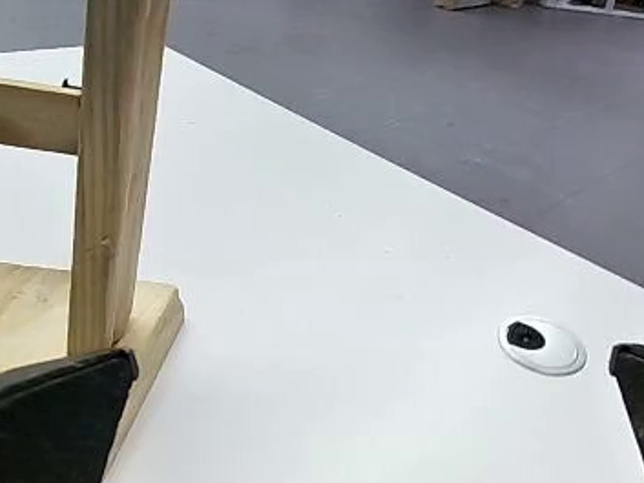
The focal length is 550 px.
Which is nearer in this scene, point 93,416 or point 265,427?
point 93,416

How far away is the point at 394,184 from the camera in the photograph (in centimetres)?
55.2

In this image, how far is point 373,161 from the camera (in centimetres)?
59.3

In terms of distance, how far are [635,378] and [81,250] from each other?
204 mm

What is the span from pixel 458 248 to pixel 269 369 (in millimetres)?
212

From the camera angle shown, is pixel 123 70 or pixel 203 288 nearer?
pixel 123 70

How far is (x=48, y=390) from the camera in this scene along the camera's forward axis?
0.074 metres

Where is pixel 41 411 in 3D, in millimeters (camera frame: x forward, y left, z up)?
(72, 37, -22)

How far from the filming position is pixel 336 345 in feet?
1.133

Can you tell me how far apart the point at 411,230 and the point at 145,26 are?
1.039 ft

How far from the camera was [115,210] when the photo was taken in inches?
8.62

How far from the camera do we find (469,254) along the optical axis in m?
0.453

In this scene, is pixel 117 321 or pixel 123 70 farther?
pixel 117 321

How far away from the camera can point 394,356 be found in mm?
341

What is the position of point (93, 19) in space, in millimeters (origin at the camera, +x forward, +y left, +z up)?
(187, 69, 66)

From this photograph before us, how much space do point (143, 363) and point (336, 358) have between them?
0.367 feet

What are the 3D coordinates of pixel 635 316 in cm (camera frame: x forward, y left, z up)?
(39.7, -23.4, -5.5)

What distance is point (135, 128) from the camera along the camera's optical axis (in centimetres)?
21.4

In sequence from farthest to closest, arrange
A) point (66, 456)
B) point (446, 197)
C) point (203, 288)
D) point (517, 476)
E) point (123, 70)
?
point (446, 197) → point (203, 288) → point (517, 476) → point (123, 70) → point (66, 456)

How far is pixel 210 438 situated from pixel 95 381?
206 millimetres

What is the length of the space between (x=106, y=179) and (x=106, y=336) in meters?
0.075

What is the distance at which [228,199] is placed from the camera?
49.5 centimetres

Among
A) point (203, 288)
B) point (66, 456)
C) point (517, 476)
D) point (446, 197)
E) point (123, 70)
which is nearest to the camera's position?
point (66, 456)
